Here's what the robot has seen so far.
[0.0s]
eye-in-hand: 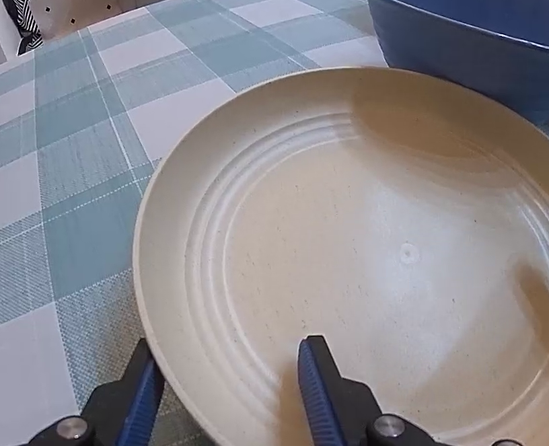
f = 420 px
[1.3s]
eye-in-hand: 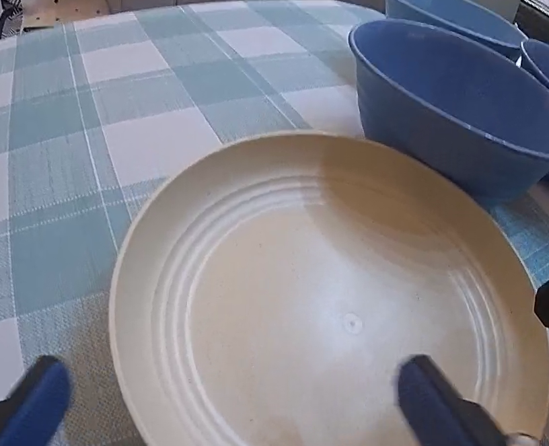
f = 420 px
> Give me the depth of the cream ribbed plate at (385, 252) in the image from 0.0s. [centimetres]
16.4 cm.
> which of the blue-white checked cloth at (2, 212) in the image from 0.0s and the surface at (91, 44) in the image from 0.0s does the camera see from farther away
The surface at (91, 44) in the image from 0.0s.
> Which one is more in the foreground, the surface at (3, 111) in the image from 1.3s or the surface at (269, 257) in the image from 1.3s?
The surface at (269, 257) in the image from 1.3s.
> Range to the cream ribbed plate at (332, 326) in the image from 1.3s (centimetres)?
17.8 cm.
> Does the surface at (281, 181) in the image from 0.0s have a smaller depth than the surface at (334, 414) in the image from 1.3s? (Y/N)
N.
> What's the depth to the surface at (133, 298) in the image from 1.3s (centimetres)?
14.7 cm.
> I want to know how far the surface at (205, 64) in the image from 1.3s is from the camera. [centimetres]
36.5 cm.
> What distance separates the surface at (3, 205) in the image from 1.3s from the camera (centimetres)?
21.9 cm.
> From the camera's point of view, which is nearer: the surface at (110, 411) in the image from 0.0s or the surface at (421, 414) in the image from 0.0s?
The surface at (110, 411) in the image from 0.0s.
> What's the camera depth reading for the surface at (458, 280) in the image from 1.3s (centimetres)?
20.5 cm.
